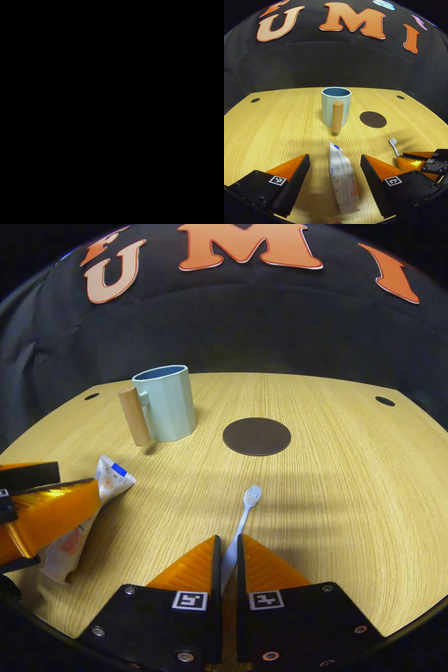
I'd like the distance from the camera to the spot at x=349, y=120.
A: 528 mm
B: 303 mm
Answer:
B: 303 mm
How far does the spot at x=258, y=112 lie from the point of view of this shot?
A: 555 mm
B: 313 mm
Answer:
B: 313 mm
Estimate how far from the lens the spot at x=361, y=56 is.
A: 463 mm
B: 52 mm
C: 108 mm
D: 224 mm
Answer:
A: 463 mm
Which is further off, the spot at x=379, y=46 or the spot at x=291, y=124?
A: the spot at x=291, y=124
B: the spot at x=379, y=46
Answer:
B: the spot at x=379, y=46
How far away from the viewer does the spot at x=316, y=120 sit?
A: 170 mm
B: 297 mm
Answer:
B: 297 mm
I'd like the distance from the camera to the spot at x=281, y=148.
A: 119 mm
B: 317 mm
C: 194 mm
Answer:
C: 194 mm
